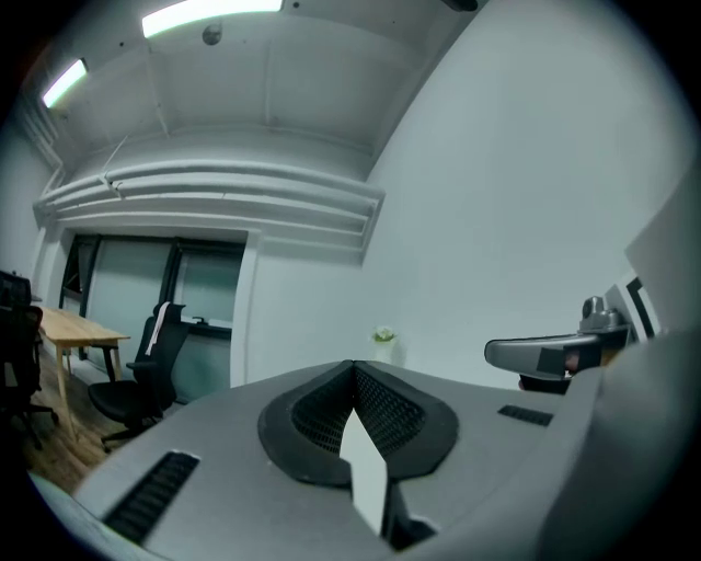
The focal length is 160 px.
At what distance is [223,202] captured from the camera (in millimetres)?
1140

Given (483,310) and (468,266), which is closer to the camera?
(483,310)

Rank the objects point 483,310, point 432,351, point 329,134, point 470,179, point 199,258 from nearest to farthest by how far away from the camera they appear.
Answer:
point 483,310 → point 470,179 → point 432,351 → point 199,258 → point 329,134

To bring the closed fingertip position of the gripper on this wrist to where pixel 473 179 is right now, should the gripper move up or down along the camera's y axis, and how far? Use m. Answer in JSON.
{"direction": "up", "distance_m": 0.426}

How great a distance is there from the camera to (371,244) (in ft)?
4.45

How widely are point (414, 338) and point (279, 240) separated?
1.27 metres

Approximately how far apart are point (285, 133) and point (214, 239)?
1.47 m

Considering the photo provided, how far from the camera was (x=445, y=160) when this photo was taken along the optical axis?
1.986 ft

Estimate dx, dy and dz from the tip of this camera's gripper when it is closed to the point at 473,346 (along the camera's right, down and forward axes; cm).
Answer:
(38.7, 16.6, 33.7)

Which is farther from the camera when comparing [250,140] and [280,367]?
[250,140]

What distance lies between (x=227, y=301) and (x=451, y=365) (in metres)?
1.77

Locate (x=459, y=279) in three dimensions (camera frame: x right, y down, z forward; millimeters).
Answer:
(390, 2, 542)

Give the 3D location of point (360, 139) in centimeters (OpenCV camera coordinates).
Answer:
(10.6, -180.0, 175.1)

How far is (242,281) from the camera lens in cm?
115.5

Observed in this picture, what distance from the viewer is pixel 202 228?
113.0cm

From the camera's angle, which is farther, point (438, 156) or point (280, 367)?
point (280, 367)

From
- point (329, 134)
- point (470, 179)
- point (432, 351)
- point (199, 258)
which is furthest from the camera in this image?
point (329, 134)

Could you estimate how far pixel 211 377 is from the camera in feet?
3.71

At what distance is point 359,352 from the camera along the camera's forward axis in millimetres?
1358

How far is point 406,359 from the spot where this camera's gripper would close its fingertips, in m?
0.79

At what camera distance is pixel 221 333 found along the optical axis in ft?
4.07

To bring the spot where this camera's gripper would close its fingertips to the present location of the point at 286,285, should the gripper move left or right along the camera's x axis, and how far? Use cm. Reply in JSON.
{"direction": "left", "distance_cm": 54.7}

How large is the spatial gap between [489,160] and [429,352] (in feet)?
2.55

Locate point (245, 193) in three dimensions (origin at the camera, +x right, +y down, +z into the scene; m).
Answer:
(-0.823, -0.666, 1.062)

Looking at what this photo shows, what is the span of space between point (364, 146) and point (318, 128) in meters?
0.62

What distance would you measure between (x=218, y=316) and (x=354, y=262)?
1.40m

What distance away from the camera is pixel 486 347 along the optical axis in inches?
5.40
